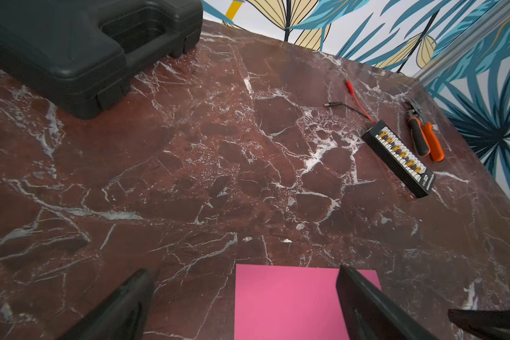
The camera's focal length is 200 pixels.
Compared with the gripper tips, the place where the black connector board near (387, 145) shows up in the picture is higher.
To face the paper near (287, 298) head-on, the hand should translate 4 cm to the right and 12 cm down.
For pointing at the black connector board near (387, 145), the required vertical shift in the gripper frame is down.
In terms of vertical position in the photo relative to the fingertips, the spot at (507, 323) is further down.
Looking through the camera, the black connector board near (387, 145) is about 37 cm away.
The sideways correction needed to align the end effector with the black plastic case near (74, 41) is 16 cm to the left.
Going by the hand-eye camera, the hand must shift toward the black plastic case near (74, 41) up.
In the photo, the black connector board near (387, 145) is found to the right of the gripper.
